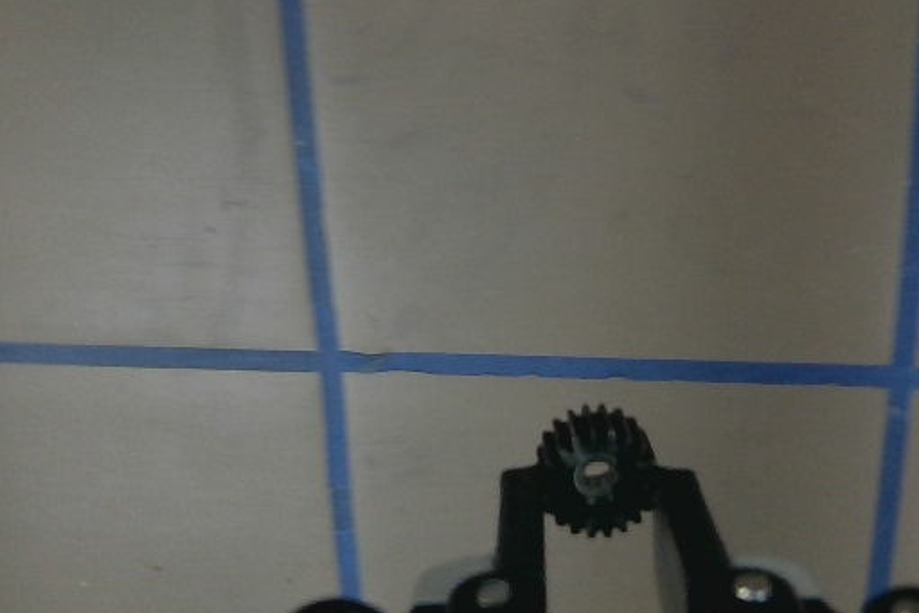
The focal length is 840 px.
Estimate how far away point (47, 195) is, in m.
0.349
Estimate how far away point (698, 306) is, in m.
0.341
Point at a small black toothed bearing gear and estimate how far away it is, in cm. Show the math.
Position in the image: (594, 455)
Endpoints: (591, 410), (603, 533)
Size in the image = √((603 − 591)² + (533 − 410)²) = 124 px
Physical size ≈ 2.4 cm
Distance = focal length × physical size ÷ size in the image = 840 × 2.4 ÷ 124 = 16.3 cm
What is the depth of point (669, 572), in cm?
13.6
